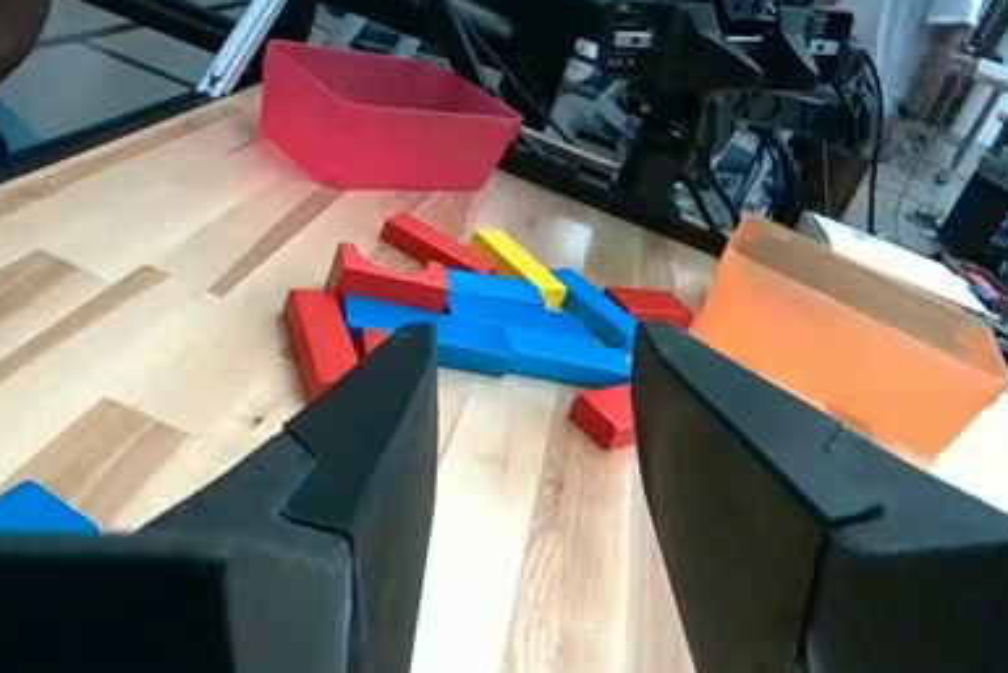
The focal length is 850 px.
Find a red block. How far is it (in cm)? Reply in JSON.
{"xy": [412, 236], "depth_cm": 53.9}
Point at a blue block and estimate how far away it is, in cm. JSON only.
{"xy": [27, 511], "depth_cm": 24.6}
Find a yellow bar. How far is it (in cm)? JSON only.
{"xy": [517, 263], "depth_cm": 55.6}
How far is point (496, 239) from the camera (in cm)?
57.9
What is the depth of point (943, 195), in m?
4.17
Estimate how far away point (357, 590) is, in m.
0.06
